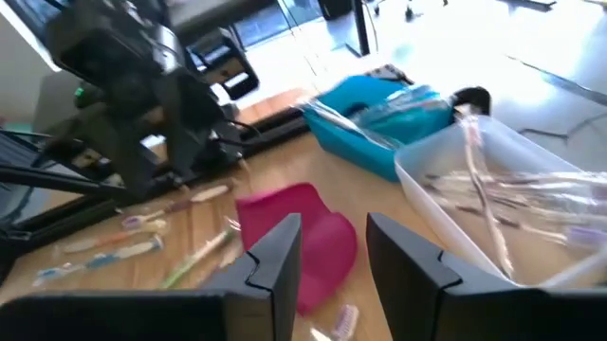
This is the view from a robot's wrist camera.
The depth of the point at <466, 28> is 250.4 centimeters.
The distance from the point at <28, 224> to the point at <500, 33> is 283.6 centimeters.
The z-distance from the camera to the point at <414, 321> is 7.0 centimeters.
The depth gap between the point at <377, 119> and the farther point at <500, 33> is 184.6 centimeters.
